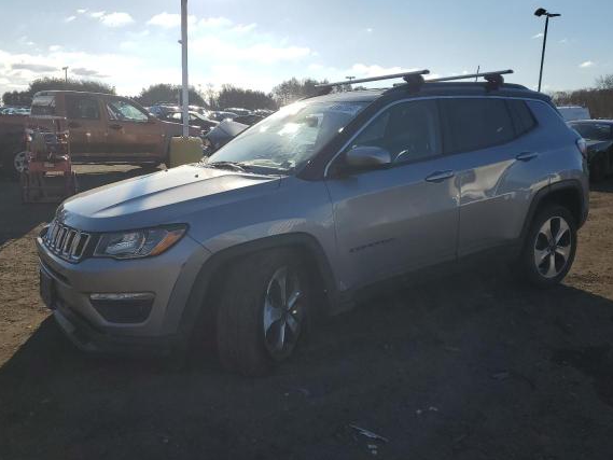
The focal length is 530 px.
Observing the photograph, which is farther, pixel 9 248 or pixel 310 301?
pixel 9 248

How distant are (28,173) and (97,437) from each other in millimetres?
7324

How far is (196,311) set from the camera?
2902mm

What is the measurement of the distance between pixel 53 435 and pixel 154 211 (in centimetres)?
122

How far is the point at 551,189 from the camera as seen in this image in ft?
15.1

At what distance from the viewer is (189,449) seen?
2538 millimetres

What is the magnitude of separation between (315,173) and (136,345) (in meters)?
1.44

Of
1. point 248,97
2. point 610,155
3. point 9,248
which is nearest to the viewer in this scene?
point 9,248

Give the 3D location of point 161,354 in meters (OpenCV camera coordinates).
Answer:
(-0.79, 0.68, 2.88)

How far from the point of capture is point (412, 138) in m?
3.92

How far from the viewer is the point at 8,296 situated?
454cm

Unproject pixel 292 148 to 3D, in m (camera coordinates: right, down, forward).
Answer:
(-0.10, -0.58, 3.71)

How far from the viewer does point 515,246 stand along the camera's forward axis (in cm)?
447

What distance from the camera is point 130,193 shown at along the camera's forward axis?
11.0ft

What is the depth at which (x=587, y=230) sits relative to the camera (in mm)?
7552

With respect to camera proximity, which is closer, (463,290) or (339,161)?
(339,161)

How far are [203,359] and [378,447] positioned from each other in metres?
1.33

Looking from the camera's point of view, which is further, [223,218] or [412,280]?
[412,280]

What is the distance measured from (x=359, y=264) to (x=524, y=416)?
1.27 m

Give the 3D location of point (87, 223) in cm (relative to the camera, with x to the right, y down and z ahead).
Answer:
(-123, -4, 297)

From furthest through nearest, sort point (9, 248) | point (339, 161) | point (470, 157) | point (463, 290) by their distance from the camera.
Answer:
point (9, 248)
point (463, 290)
point (470, 157)
point (339, 161)

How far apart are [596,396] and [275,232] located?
80.9 inches

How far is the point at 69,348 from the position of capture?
3.59m
